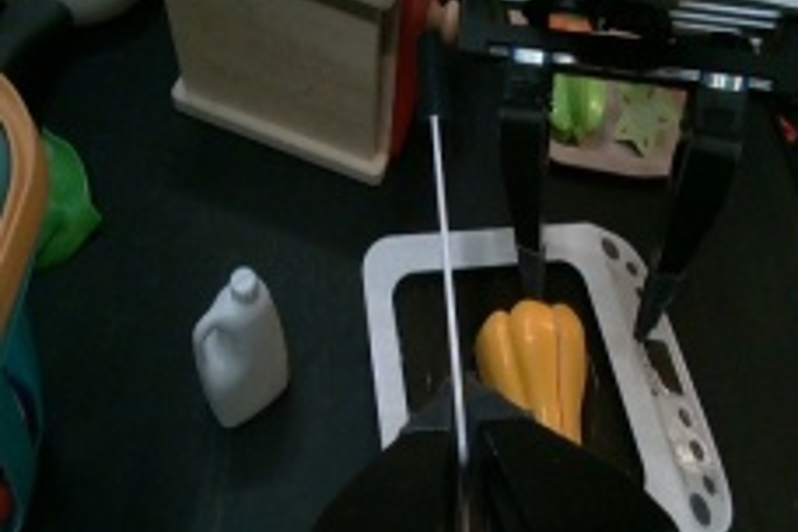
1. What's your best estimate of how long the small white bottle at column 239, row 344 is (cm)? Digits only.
5.5
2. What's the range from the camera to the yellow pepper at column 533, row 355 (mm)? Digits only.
248
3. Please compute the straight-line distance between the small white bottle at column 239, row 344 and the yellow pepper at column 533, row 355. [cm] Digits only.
13.6
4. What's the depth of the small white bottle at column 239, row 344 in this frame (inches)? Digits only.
10.0
